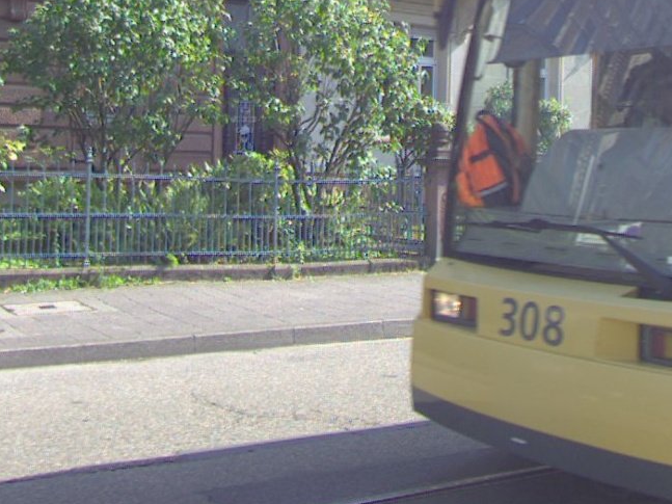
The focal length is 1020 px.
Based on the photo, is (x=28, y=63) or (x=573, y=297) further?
(x=28, y=63)

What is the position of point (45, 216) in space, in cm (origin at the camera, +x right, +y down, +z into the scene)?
(-339, -38, 1165)

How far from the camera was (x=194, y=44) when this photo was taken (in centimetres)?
1395

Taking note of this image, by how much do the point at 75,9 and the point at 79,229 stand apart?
8.65ft

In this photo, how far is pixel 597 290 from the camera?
468 centimetres

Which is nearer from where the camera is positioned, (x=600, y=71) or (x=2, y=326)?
(x=600, y=71)

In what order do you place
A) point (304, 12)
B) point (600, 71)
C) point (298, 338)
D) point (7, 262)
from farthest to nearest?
point (304, 12)
point (7, 262)
point (298, 338)
point (600, 71)

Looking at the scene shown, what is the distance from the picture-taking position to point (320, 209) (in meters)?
14.6

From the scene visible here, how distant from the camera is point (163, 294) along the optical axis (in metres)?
10.3

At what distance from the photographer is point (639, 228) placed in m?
4.89

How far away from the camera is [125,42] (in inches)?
480

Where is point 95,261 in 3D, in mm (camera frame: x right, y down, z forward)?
(-2630, 100, 11007)

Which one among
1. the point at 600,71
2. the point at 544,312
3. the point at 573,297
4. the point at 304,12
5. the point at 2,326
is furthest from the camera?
the point at 304,12

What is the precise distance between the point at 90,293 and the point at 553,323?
20.4ft

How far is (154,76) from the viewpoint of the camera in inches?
557

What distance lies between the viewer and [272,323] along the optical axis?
9.30 metres

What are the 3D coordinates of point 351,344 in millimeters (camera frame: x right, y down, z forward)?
(121, 759, 9043)

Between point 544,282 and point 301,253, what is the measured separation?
771cm

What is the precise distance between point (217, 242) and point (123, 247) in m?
1.52

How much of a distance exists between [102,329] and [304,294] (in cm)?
287

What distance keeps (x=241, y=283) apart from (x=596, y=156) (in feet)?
21.5

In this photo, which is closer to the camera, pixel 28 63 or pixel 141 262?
pixel 141 262

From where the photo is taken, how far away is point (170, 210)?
37.7 feet
